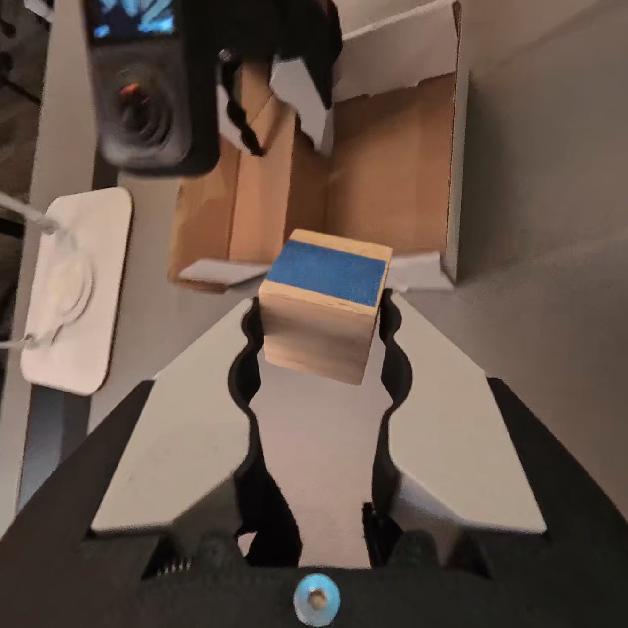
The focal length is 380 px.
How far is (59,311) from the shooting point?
0.437 m

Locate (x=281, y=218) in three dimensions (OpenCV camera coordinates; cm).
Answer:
(-2.2, -6.3, 26.3)

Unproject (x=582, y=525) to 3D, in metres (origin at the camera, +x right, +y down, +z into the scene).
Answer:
(0.044, 0.035, 0.059)

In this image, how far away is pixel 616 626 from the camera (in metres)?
0.047

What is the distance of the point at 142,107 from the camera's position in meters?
0.139

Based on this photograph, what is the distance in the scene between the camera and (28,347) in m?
0.424

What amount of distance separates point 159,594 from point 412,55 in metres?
0.311

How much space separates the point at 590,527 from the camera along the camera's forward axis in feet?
0.191

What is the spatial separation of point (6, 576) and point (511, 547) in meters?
0.076

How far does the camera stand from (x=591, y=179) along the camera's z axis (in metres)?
0.222

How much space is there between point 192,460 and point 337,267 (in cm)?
8.1

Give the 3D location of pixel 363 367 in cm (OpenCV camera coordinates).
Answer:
(1.7, 1.9, 13.1)

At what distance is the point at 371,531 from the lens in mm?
245

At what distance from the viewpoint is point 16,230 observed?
177.8 centimetres

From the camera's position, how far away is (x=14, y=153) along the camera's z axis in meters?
2.240
